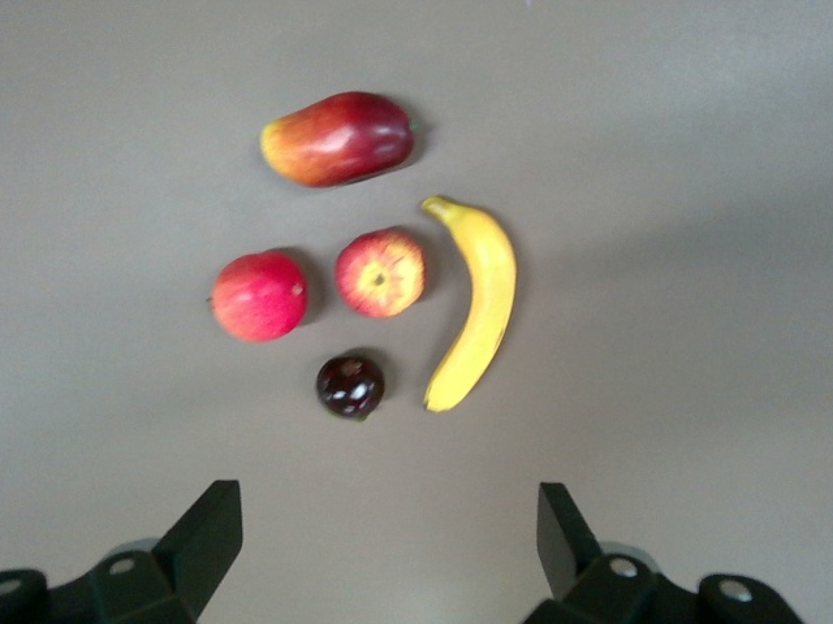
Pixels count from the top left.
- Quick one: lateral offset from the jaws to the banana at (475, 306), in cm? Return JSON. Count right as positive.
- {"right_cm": 5.6}
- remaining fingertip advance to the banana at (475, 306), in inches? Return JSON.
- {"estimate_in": 10.3}
